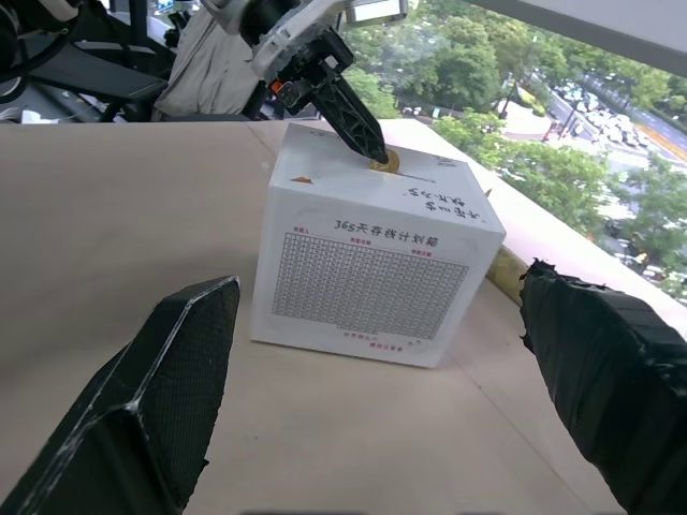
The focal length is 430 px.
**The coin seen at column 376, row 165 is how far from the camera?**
33.1cm.

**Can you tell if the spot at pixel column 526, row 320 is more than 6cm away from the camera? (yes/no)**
Yes.

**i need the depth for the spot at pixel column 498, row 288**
48.8cm.

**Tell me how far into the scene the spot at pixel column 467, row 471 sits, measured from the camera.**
30.0cm.

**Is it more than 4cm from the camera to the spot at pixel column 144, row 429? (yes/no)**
Yes.

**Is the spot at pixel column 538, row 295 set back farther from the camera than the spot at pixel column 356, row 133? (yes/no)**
No.

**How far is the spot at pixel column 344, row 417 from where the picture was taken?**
31.2cm.

